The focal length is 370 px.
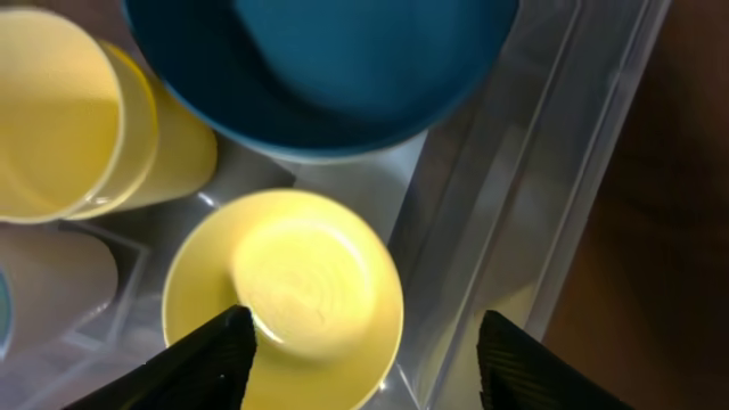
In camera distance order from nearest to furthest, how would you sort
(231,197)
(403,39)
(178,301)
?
(178,301)
(403,39)
(231,197)

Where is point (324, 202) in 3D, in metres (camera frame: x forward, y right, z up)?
(0.197, -0.020, 0.001)

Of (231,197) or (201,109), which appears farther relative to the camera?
(231,197)

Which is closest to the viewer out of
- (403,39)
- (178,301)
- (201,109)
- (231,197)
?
(201,109)

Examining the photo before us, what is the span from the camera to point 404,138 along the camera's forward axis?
0.153m

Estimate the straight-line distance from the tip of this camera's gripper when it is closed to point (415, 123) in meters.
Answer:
0.096

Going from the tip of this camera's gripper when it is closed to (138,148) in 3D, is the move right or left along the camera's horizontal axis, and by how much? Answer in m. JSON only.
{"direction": "left", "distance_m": 0.086}

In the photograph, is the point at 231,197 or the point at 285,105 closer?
the point at 285,105

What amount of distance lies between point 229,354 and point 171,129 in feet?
0.404

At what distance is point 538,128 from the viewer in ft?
0.815

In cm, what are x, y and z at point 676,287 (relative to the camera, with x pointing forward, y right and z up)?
(24.6, 21.2, -5.7)

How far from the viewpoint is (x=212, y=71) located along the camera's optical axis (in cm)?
18.4

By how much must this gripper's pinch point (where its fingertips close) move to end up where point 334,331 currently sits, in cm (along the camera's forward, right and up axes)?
(12.2, -1.6, -4.1)

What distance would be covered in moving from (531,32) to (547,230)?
13.5 centimetres

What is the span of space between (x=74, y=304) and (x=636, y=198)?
34.7 cm

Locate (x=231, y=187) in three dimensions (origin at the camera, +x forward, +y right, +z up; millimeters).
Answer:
(241, -84, 11)

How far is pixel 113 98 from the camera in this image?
0.195 metres

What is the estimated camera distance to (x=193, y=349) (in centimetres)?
7.1

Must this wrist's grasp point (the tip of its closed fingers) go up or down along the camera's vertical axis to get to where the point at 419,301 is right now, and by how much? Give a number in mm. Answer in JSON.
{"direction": "down", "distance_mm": 30}

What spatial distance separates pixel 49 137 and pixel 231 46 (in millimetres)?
99

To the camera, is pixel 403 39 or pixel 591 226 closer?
pixel 403 39

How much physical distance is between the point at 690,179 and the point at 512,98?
0.435ft

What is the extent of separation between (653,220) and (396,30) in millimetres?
211

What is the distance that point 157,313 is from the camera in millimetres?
241

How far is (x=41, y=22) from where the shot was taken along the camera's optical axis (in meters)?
0.134

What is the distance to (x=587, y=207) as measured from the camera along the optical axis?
0.811ft

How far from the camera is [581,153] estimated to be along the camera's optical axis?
0.248m
